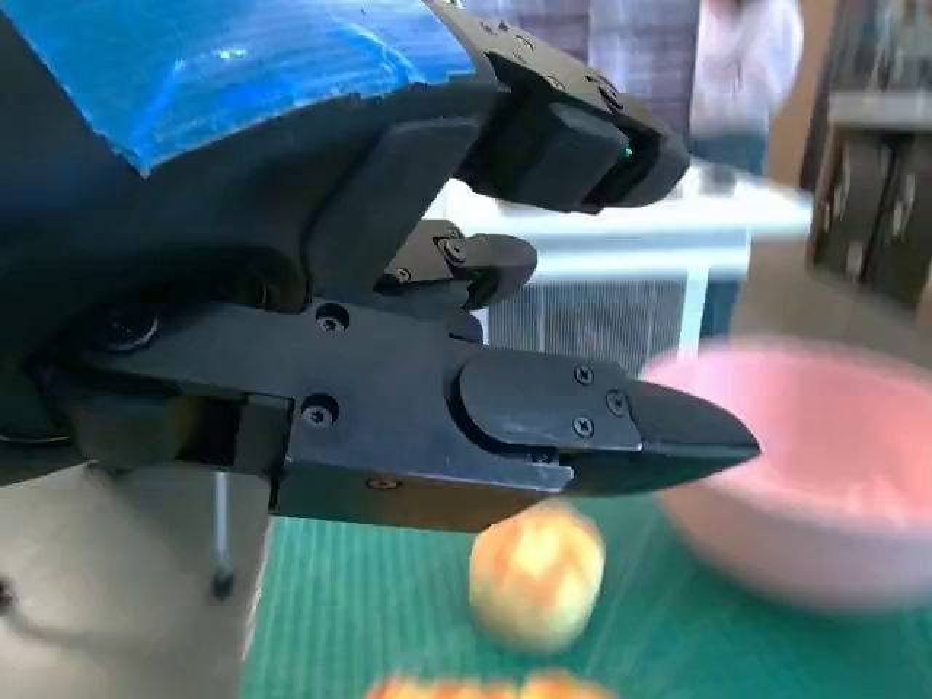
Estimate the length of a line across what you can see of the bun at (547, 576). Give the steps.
Physical size ≈ 7.0 cm
Opposite edges: (471, 569), (601, 581)
Size in pixels = √((601 − 471)² + (581 − 569)²) = 131 px
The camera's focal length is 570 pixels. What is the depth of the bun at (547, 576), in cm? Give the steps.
Depth = focal length × physical size ÷ size in pixels = 570 × 7.0 ÷ 131 = 30.5 cm
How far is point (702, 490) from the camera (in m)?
0.304
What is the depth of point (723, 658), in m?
0.290
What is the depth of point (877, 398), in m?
0.377
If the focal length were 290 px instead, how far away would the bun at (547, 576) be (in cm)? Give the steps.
Depth = focal length × physical size ÷ size in pixels = 290 × 7.0 ÷ 131 = 15.5 cm
